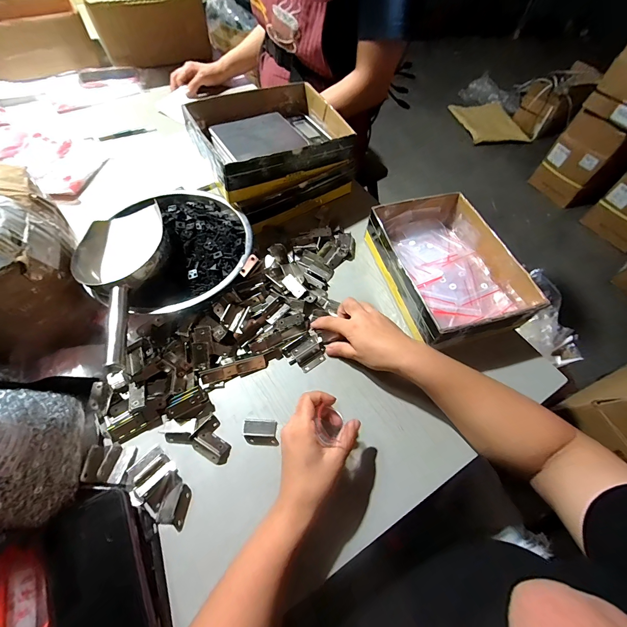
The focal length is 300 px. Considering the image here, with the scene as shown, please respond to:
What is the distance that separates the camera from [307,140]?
0.545 metres

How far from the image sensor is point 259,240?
552 millimetres

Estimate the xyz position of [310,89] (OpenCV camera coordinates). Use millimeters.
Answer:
(-6, -425, 568)

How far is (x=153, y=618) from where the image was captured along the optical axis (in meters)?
0.281

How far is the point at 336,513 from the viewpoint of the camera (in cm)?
34.1

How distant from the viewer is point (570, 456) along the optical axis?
301 mm

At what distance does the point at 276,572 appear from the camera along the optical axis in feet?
0.892

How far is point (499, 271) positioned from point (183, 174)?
0.653 m

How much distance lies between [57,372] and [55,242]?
171mm

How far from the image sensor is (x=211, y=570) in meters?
0.316

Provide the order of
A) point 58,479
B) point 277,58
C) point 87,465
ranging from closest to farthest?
point 58,479
point 87,465
point 277,58

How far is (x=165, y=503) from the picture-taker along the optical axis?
13.51 inches

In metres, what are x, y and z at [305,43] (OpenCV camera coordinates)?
(-0.016, -0.539, 0.596)

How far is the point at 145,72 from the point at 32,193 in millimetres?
711

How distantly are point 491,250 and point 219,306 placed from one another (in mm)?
444

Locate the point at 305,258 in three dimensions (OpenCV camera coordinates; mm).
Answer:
(-15, -100, 540)

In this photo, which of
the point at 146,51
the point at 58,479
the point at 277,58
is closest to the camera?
the point at 58,479

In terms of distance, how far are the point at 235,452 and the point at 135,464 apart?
0.118 meters

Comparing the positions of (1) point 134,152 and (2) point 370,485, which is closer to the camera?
(2) point 370,485

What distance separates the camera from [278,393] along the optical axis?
1.372 feet

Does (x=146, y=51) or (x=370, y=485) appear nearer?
(x=370, y=485)

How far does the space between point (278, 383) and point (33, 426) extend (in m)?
0.263

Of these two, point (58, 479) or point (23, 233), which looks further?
point (23, 233)
